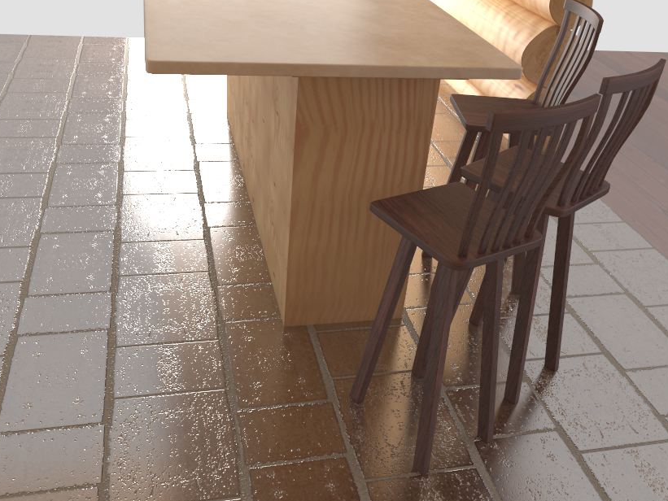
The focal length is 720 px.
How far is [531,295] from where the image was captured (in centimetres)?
263

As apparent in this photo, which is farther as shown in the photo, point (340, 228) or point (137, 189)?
point (137, 189)

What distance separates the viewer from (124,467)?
7.88 feet

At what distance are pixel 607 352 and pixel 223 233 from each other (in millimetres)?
1950

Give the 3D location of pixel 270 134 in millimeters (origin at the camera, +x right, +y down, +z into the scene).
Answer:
(-283, -518, 3234)

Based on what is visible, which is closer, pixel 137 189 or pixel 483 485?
pixel 483 485

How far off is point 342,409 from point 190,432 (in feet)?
1.84

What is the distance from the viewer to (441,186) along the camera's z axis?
2457 millimetres

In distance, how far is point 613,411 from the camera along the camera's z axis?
282 cm

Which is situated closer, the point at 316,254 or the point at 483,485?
the point at 483,485

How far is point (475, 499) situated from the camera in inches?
94.2

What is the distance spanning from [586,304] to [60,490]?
243 centimetres

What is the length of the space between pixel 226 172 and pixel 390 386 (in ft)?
6.68

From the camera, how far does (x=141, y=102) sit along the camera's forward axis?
5236 mm

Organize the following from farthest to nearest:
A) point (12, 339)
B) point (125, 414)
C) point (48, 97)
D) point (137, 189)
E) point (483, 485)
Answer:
point (48, 97) → point (137, 189) → point (12, 339) → point (125, 414) → point (483, 485)

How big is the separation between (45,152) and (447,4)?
11.0ft

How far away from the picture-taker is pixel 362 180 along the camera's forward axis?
282cm

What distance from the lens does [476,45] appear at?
2.53 metres

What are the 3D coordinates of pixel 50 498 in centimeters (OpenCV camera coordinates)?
(-89, 77, 228)

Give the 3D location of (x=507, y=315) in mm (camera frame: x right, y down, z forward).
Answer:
(803, 303, 3321)

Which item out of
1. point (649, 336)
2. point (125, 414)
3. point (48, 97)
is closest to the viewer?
point (125, 414)

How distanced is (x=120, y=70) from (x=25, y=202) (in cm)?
227

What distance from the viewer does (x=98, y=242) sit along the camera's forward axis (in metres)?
3.58
